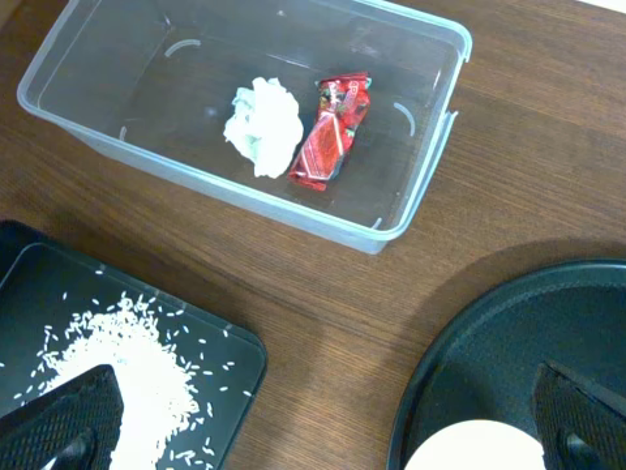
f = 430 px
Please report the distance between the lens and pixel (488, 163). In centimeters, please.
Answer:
39.6
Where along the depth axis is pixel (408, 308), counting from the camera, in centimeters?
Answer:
36.2
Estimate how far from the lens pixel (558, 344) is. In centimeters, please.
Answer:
34.1
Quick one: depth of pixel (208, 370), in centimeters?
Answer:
35.5
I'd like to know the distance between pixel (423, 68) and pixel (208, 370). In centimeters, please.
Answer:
32.3
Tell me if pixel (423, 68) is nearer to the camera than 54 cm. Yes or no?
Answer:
yes
